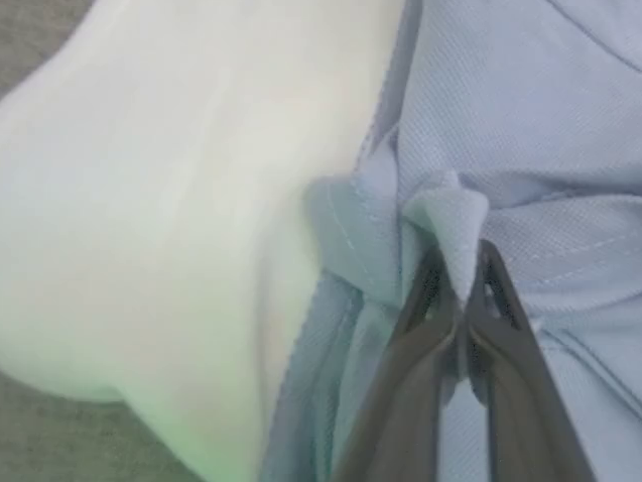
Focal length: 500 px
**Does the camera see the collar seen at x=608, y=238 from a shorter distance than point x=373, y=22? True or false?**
true

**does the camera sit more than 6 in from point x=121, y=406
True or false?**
false

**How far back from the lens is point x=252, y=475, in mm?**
110 mm or so.

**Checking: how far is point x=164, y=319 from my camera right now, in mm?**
Looks like 112 mm.

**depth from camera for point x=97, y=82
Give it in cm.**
It's roughly 12.1 cm from the lens.

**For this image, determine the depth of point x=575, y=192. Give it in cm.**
Looks like 11.2 cm.

